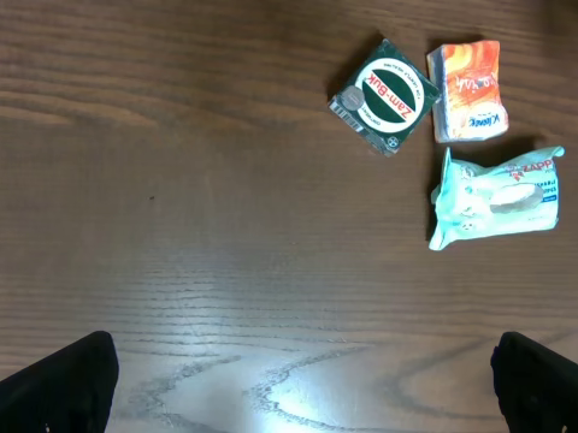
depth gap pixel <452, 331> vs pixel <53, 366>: 0.260 metres.
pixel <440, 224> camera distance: 0.308 metres.
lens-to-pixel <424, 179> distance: 0.327 metres.
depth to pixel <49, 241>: 0.295 metres.
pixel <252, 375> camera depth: 0.319 metres.
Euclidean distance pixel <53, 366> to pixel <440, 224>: 0.285 metres.
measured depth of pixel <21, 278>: 0.294 metres.
